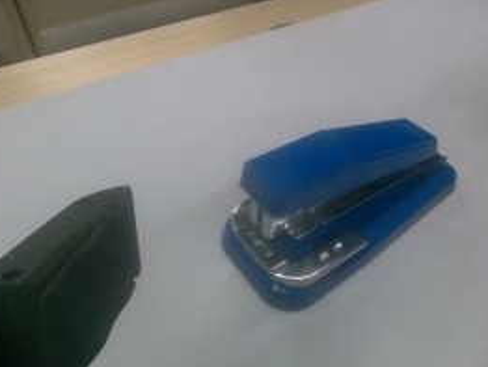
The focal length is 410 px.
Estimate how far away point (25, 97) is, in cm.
31.0
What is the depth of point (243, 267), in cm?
18.3
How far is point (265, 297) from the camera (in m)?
0.17
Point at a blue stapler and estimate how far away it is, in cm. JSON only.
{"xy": [345, 185], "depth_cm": 17.2}
